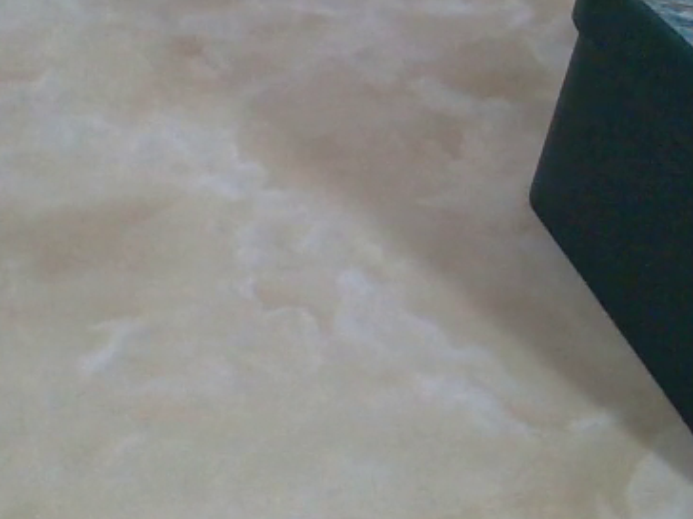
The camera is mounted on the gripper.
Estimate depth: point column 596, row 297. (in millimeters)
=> Approximately 198 mm.
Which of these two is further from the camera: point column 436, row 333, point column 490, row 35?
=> Point column 490, row 35 is more distant.
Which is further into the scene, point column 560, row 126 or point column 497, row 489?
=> Probably point column 560, row 126.
